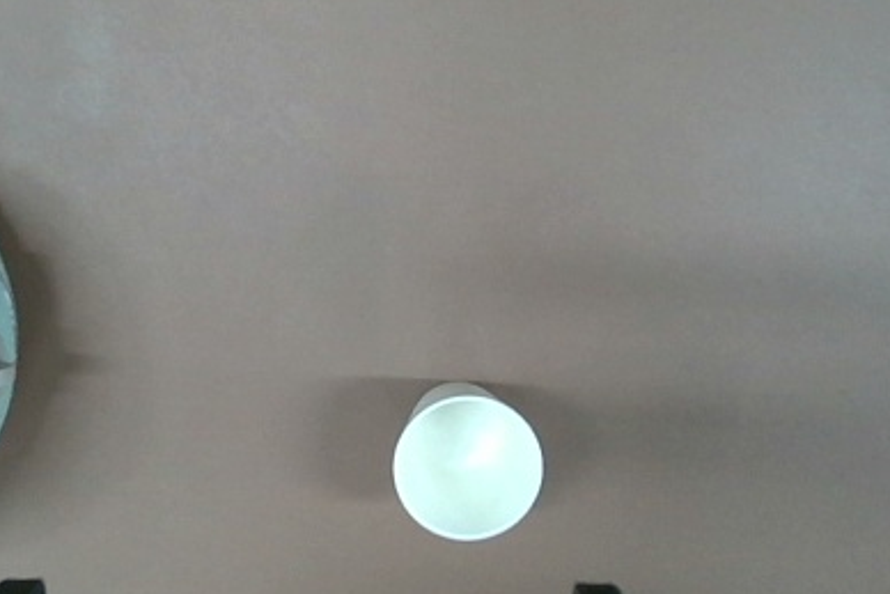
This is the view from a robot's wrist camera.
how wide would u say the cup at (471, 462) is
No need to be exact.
Around 8 centimeters across.
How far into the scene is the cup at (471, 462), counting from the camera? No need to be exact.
Its depth is about 47 centimeters.
